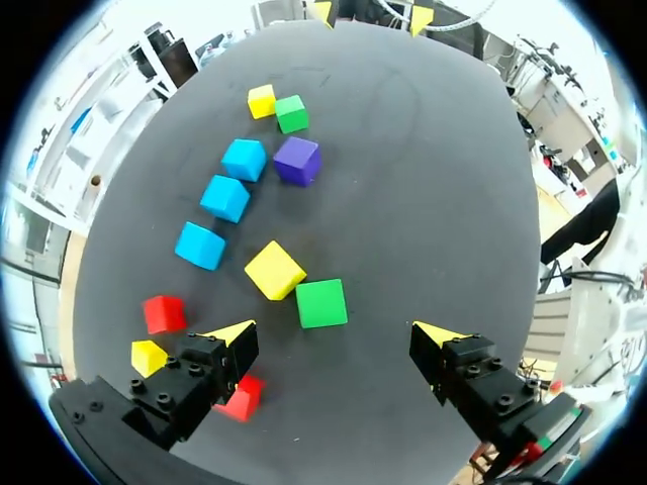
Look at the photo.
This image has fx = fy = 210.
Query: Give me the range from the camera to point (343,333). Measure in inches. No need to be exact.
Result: 6in
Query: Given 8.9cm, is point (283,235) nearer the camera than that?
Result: No
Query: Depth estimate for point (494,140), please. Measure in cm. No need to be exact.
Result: 21cm
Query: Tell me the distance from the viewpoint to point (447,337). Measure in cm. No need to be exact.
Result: 8cm
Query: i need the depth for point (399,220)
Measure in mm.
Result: 182mm
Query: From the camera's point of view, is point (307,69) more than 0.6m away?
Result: No
